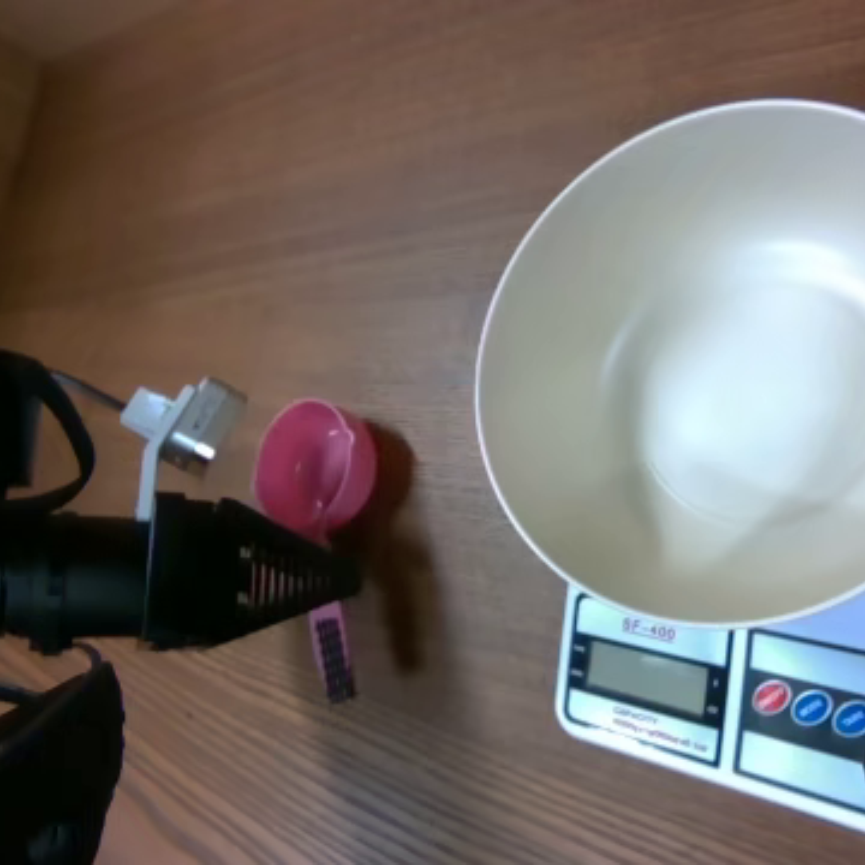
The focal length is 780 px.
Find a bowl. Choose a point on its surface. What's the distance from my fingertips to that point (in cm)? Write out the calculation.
Where the fingertips would meet: at (494, 717), depth: about 9.5 cm
Bowl: at (753, 344), depth: about 30.1 cm
Ahead = object depth - fingertip depth = 30.1 - 9.5 = 20.6 cm
Right of the fingertips: about 10.0 cm
Down from the fingertips: about -6.8 cm
Distance = sqrt(ahead^2 + right^2 + down^2) = sqrt(20.6^2 + 10.0^2 + (-6.8)^2) = 23.9 cm
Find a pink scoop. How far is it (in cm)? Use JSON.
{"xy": [315, 472], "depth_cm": 43.9}
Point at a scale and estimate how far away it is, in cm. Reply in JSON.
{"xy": [741, 707], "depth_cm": 29.2}
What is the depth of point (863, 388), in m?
0.281
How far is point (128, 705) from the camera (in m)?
0.516
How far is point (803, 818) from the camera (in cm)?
28.9
